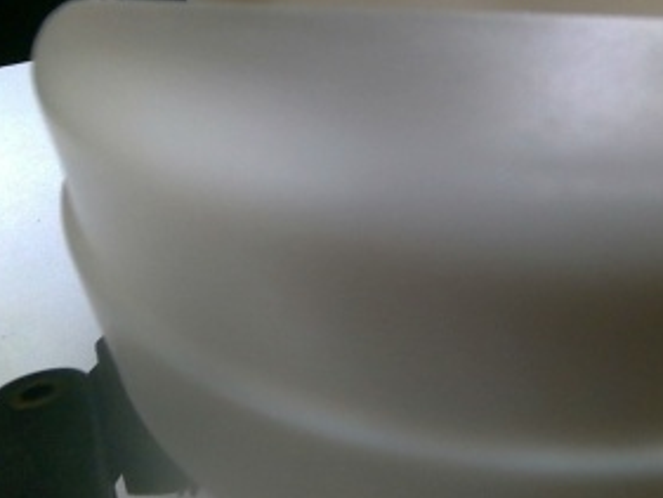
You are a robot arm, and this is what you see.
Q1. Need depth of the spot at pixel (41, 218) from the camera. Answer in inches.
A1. Somewhere near 9.0 inches.

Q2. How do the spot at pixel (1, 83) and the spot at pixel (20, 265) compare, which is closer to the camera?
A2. The spot at pixel (20, 265) is nearer the lens.

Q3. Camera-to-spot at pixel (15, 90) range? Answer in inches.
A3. That's 13.4 inches.

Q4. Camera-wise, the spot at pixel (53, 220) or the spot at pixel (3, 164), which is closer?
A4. the spot at pixel (53, 220)

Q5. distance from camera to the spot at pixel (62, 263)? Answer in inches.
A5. The camera is 8.1 inches from the spot at pixel (62, 263).

